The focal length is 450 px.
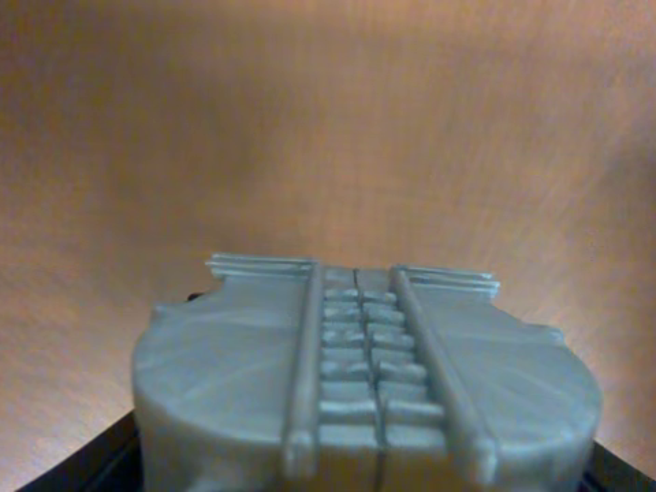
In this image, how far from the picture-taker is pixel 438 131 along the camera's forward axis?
6.66 inches

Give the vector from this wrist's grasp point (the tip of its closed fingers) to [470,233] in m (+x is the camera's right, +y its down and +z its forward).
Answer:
(0.053, -0.039, 0.075)

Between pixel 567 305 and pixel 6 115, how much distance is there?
0.762 feet

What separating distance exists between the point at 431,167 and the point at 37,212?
15.6 centimetres

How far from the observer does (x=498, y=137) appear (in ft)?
0.551

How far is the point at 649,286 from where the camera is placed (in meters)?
0.167

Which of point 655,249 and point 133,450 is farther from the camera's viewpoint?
point 655,249

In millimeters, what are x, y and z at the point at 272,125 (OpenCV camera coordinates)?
(-21, -47, 172)

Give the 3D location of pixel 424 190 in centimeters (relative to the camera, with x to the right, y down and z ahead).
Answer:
(3.7, -2.1, 17.0)

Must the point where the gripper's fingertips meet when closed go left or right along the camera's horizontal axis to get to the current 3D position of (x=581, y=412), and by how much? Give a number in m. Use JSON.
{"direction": "right", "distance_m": 0.032}

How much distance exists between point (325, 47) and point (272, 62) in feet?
0.070

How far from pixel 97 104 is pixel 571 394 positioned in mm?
185

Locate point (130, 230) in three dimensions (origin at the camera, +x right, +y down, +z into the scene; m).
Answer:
(-0.077, -0.006, 0.177)

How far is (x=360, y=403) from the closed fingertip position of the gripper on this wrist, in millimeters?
40

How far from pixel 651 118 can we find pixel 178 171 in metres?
0.184

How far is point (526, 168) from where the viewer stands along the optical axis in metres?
0.168

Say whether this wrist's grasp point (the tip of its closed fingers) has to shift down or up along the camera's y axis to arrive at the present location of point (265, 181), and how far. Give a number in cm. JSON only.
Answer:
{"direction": "up", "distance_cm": 5.9}

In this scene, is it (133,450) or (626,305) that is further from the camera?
(626,305)

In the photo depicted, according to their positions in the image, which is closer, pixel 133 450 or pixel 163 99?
pixel 133 450

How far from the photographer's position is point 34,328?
180 mm

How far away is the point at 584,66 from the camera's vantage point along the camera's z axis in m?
0.165

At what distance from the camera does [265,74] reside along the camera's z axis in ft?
0.562

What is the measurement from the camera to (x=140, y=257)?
177 millimetres

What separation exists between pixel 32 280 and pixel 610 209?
0.751ft

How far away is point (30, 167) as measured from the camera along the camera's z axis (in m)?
0.178
